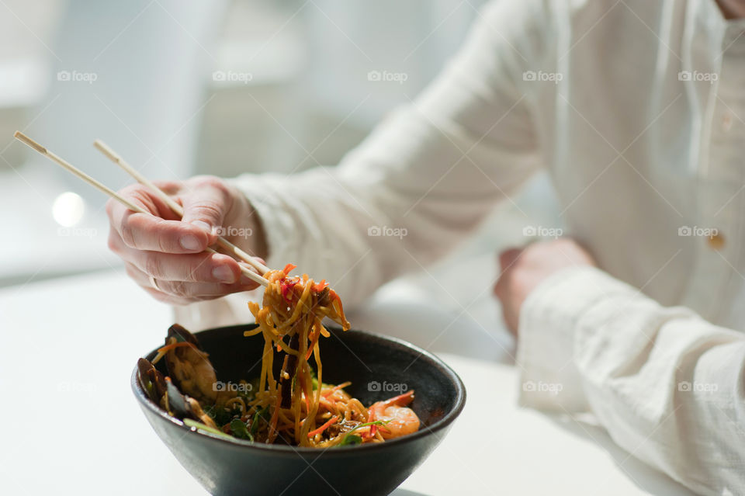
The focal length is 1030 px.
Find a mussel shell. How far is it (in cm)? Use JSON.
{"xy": [150, 379], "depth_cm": 61.4}
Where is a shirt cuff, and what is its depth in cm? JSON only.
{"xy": [558, 337], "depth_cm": 79.4}
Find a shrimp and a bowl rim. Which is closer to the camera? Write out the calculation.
Shrimp: pixel (395, 416), depth: about 66.6 cm
Bowl rim: pixel (318, 451), depth: about 55.1 cm
Compare the depths: 55.1 < 66.6
Answer: bowl rim
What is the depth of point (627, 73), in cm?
94.2
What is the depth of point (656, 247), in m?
0.937
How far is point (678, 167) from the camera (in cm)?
90.9
